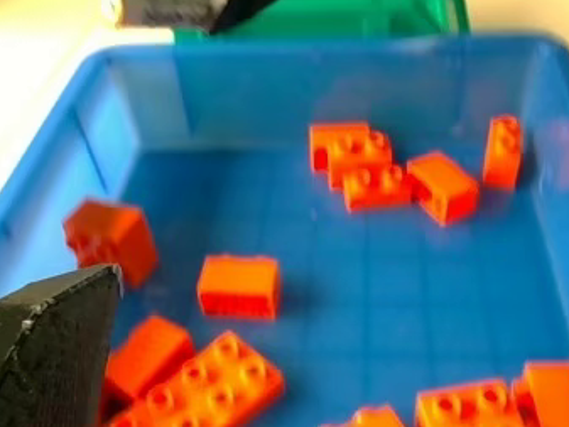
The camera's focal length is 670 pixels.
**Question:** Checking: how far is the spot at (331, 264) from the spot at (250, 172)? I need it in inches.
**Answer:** 3.0 in or so.

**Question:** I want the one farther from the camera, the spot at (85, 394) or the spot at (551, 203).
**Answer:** It's the spot at (551, 203).

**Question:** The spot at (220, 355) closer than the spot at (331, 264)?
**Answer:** Yes

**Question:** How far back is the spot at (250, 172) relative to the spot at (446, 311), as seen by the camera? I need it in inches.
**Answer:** The spot at (250, 172) sits 2.9 in further back.

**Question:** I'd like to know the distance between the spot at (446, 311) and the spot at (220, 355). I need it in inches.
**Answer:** It comes to 3.5 in.

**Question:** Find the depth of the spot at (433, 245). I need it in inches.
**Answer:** Looks like 11.2 in.

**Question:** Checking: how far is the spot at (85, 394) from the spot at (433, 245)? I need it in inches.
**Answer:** I get 8.7 in.

